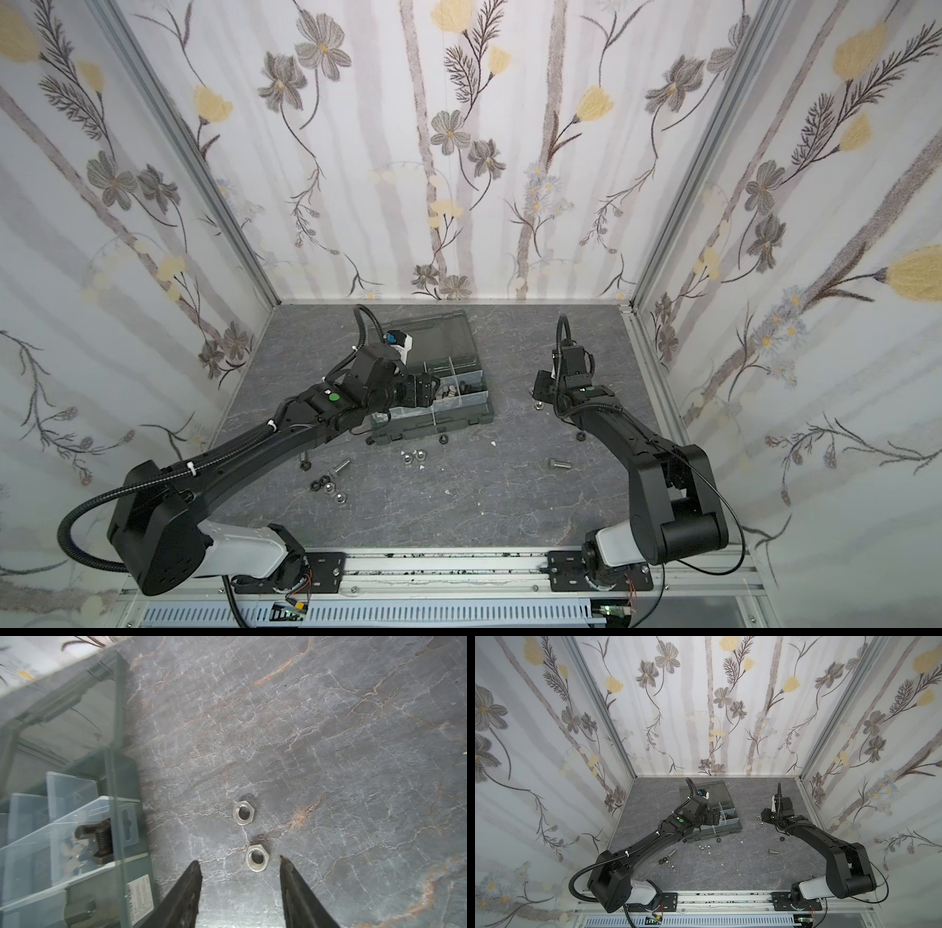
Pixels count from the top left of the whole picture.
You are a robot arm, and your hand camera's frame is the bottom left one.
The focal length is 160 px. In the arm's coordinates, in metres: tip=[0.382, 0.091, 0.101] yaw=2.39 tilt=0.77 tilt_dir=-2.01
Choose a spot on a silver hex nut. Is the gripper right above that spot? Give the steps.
Silver hex nut: at (255, 858)
Going straight down, the gripper lands at: (259, 849)
Gap right in the picture ≈ -0.007 m
Gap up in the picture ≈ -0.010 m
Picture right, in the arm's axes = (cos(yaw), sin(yaw)) = (cos(2.39), sin(2.39)) = (-0.731, 0.683)
Picture up, in the arm's axes = (-sin(yaw), cos(yaw)) = (-0.683, -0.731)
Move = gap right · picture right + gap up · picture up = -0.007 · (-0.731, 0.683) + (-0.010) · (-0.683, -0.731) = (0.012, 0.003) m
Target = tip + move = (0.382, 0.091) + (0.012, 0.003) = (0.394, 0.094) m
Distance to move = √(0.012² + 0.003²) = 0.012 m
Lined up (within 0.02 m)? 0.012 < 0.02, so yes
